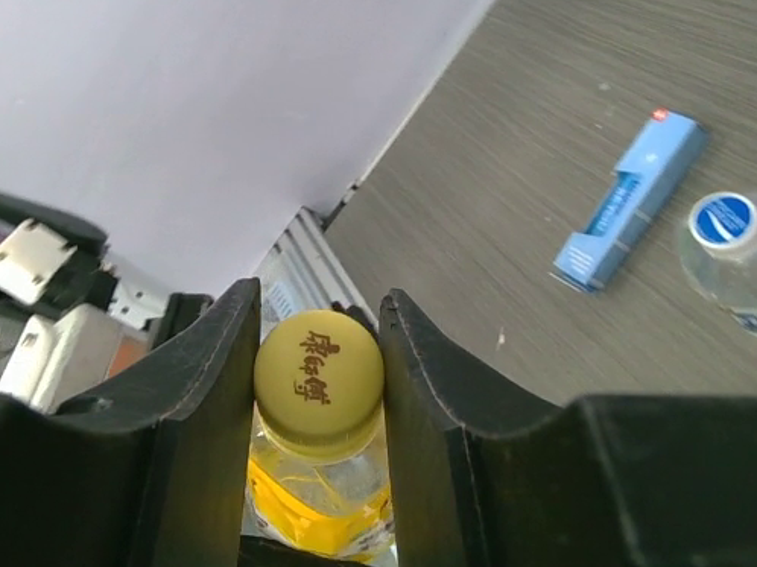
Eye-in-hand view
Of the blue label at pixel [725, 219] and the small blue box at pixel [671, 140], the smaller one in real life is the blue label.
For the bottle at pixel [745, 245] versus the small blue box at pixel [671, 140] in the camera frame, the vertical direction is down.
the depth move for the blue label at pixel [725, 219] to reach the small blue box at pixel [671, 140], relative to the camera, is farther
The move from the bottle at pixel [745, 245] to the blue label at pixel [725, 219] in camera left/right, up/down and forward/back is 0.6 centimeters left, 1.2 centimeters up and 0.5 centimeters forward.
Answer: to be horizontally centred in the photo, the small blue box at pixel [671, 140] moves left.
